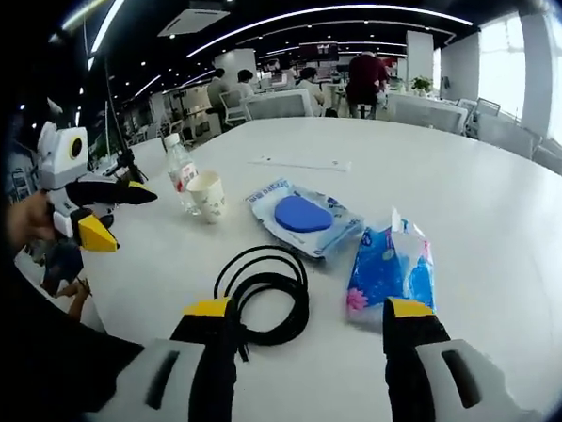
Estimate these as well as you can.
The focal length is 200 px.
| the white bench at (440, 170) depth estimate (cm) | 41.3 |
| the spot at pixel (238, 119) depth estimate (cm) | 291.1 |
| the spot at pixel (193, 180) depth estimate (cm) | 38.2 |
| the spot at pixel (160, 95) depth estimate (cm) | 394.5 |
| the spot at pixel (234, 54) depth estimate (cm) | 378.5 |
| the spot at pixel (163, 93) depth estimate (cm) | 399.1 |
